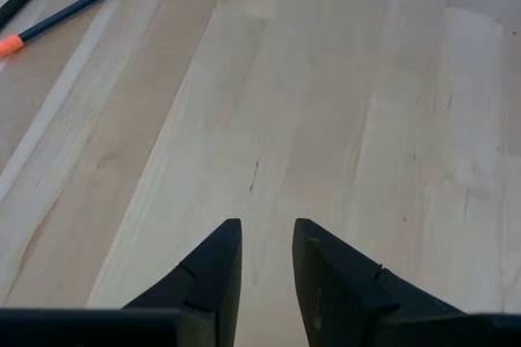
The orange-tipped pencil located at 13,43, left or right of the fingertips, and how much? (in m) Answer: Around 0.187 meters left.
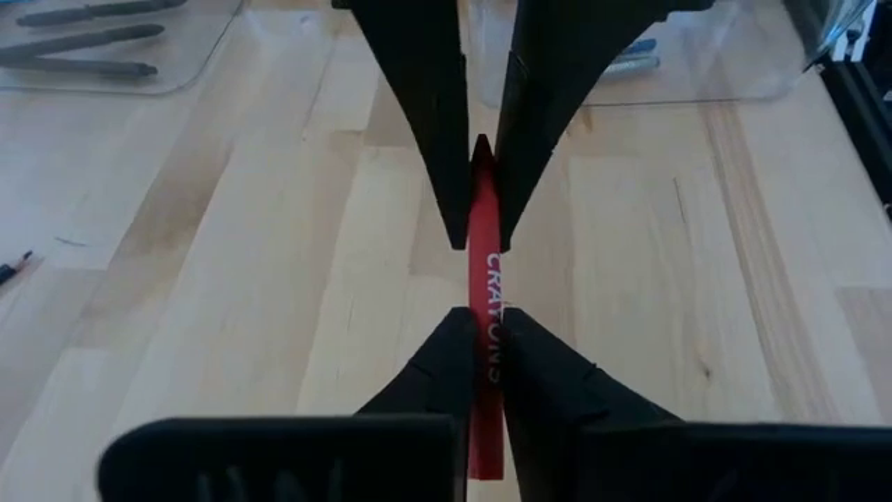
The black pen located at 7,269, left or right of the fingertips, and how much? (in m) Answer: Around 0.284 meters left.
